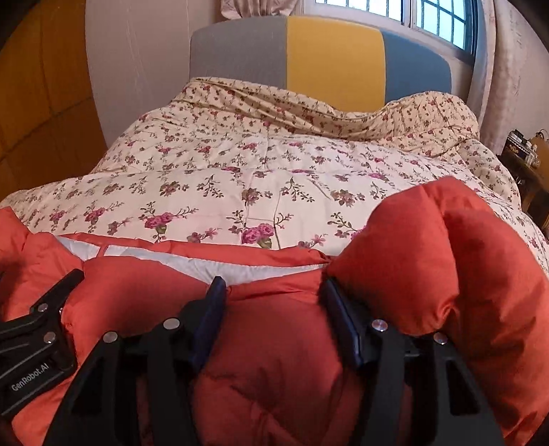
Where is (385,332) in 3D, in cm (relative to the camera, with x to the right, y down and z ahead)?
(3.9, 3.8, 6.4)

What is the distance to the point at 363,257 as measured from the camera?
0.319 feet

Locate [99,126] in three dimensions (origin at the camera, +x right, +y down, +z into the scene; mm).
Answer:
(-1248, -711, 1094)

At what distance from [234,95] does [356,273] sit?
77.7 cm

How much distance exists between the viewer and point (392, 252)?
0.09 meters

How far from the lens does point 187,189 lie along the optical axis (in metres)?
0.23

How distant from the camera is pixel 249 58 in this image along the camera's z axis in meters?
0.63

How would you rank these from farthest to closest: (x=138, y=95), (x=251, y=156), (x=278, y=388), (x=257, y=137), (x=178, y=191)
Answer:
1. (x=138, y=95)
2. (x=257, y=137)
3. (x=251, y=156)
4. (x=178, y=191)
5. (x=278, y=388)

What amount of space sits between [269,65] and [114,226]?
2.440 feet

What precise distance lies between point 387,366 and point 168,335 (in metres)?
0.07

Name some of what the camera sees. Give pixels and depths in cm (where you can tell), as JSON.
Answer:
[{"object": "jacket", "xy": [273, 365], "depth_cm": 7.7}, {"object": "cluttered bedside table", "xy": [533, 158]}]

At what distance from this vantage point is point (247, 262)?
0.443 ft

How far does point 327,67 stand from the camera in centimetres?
63.2

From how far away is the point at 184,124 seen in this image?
0.53 m

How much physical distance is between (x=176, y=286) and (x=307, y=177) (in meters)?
0.19

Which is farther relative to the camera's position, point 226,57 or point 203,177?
point 226,57

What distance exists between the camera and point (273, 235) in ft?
0.62

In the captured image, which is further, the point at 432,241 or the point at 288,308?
the point at 288,308
